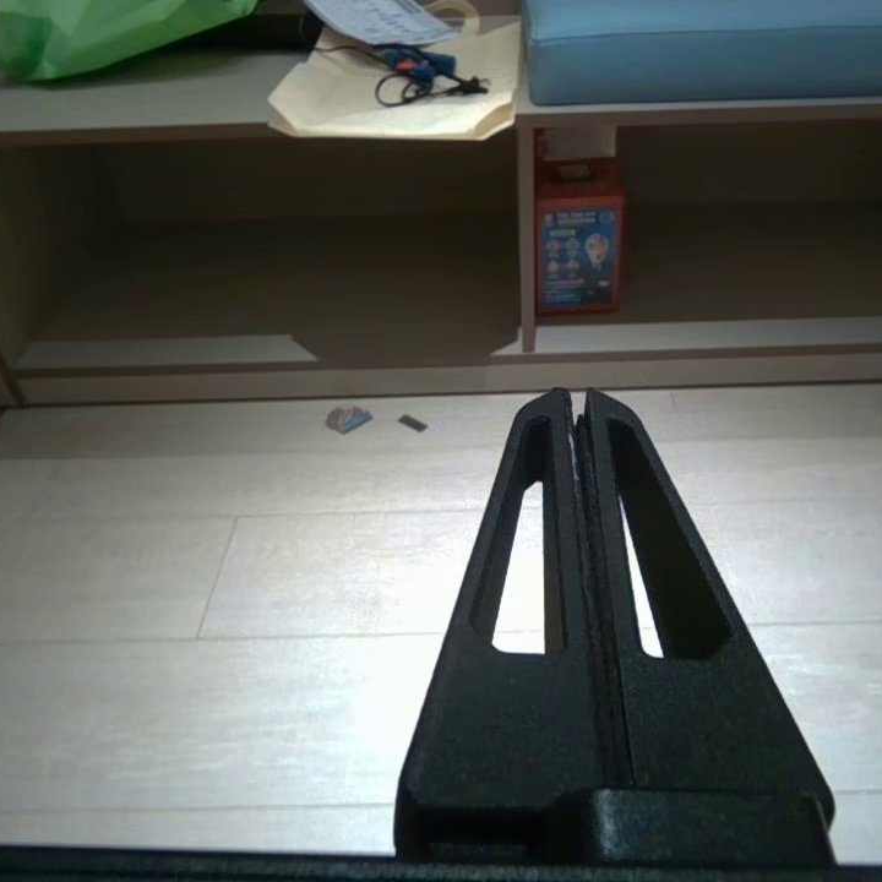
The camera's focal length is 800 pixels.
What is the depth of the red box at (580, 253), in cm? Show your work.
Physical size ~ 22.6 cm
Edge pixels: (580, 161), (580, 311)
Size in the image = 311 - 161 = 150 px
Distance = focal length * physical size / size in the image = 800 * 22.6 / 150 = 120.5 cm
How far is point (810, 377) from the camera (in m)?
1.23
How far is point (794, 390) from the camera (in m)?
1.23
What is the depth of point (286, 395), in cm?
122.6
